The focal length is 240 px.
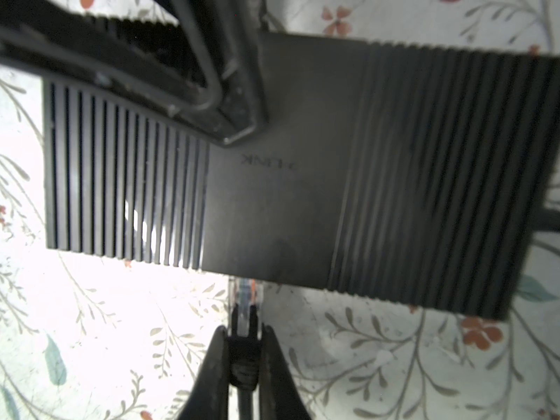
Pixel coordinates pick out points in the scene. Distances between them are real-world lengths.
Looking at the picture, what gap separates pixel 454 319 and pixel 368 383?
0.04m

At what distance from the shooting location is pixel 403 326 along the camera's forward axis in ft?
0.35

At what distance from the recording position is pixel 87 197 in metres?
0.07

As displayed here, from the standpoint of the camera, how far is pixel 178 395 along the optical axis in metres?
0.11

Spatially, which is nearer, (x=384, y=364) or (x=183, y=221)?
(x=183, y=221)

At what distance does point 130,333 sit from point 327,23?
145mm

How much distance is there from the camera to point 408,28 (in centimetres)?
8.7

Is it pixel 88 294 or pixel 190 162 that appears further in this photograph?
pixel 88 294

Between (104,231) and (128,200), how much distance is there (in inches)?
0.55

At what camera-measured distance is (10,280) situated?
0.307 ft

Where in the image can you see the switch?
(285, 211)

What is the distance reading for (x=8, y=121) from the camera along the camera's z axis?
0.08 meters

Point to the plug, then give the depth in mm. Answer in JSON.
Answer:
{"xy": [243, 305], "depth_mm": 76}

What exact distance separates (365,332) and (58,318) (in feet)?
0.46

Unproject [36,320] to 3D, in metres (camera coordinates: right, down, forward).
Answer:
(-0.117, 0.050, 0.098)

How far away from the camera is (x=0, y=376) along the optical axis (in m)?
0.10

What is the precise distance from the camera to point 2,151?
0.08m

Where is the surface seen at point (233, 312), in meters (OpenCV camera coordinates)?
(-0.016, 0.032, 0.076)

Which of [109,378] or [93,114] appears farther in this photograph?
[109,378]
